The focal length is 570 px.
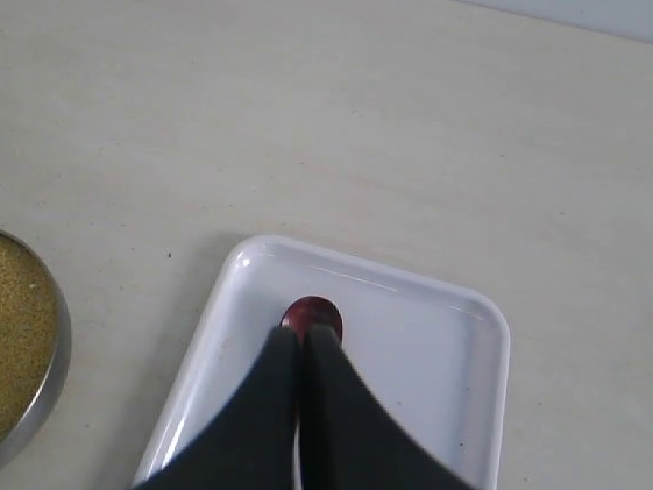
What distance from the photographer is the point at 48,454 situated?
0.34 metres

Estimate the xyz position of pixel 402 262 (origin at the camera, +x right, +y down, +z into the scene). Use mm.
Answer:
(54, 12, 416)

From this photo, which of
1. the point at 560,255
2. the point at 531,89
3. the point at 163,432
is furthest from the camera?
the point at 531,89

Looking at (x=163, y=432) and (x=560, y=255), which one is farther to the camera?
(x=560, y=255)

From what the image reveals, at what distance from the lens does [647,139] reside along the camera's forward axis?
1.600ft

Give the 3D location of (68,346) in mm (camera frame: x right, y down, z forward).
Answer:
(-144, 56, 321)

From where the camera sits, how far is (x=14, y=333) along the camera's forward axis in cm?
31.5

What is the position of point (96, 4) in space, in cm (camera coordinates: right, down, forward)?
(-22.0, -23.1, 53.6)

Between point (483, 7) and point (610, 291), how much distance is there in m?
0.31

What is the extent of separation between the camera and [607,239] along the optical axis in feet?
1.43

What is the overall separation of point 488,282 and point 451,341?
5.5 cm

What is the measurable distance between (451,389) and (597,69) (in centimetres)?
33.9

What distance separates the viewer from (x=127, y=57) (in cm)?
50.3

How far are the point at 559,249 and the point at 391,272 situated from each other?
129 mm

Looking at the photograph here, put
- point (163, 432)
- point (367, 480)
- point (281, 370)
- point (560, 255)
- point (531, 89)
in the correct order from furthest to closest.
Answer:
1. point (531, 89)
2. point (560, 255)
3. point (163, 432)
4. point (281, 370)
5. point (367, 480)

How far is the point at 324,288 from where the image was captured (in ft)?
1.32

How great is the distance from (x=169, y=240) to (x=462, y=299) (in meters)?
0.21

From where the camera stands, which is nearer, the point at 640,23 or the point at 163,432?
the point at 163,432

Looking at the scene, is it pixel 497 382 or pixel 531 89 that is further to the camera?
pixel 531 89

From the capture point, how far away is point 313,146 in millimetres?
465

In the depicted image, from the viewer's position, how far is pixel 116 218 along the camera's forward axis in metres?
0.42

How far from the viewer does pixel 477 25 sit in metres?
0.55
